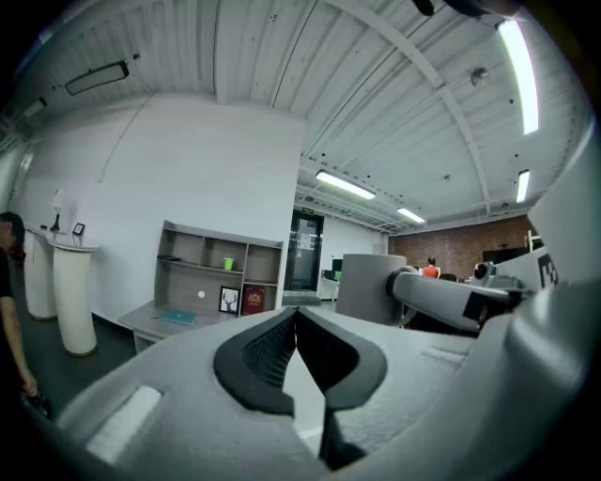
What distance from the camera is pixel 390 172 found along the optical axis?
2202 millimetres

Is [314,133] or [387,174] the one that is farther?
[387,174]

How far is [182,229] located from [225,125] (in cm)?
109.9

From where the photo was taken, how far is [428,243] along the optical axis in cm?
364.1

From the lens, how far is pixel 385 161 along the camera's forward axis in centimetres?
196.7

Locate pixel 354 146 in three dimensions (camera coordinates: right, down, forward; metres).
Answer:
(0.835, -1.380, 1.818)

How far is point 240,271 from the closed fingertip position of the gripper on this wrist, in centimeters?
95.7

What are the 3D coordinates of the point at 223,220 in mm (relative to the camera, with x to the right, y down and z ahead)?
(-595, -142, 1035)

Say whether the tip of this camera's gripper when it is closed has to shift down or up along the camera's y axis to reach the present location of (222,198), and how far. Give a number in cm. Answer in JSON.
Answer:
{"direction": "up", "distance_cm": 37.5}

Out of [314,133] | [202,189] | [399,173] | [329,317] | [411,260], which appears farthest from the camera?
[411,260]

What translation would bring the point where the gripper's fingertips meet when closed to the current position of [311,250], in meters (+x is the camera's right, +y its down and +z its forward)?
(0.367, 0.305, 4.040)

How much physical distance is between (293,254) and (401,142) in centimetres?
342.3

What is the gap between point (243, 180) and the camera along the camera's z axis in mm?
1125

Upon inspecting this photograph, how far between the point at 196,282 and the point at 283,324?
1.14 metres

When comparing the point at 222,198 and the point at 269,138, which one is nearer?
the point at 222,198

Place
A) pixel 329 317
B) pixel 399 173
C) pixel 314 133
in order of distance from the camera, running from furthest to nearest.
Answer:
1. pixel 399 173
2. pixel 314 133
3. pixel 329 317

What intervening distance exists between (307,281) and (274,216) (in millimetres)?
3200

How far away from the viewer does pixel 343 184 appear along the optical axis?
2117 millimetres

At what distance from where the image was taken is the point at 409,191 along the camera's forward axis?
2.58 m

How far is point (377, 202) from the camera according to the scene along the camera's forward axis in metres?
3.29

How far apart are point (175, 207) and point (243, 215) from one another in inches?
22.47

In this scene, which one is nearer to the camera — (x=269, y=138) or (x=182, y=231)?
(x=182, y=231)

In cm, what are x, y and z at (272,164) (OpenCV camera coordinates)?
(-24.3, -69.4, 123.8)

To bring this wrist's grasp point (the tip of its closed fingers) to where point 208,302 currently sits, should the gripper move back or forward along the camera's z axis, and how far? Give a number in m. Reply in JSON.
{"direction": "forward", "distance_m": 0.806}

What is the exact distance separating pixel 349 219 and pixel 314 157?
2.57m

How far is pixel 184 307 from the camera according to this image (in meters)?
0.81

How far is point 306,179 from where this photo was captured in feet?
9.21
